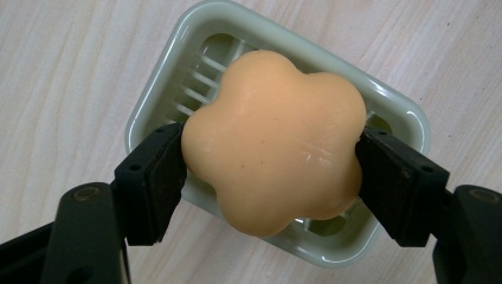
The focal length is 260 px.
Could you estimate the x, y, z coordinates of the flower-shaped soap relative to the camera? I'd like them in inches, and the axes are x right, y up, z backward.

(0.2, 0.0, -2.9)

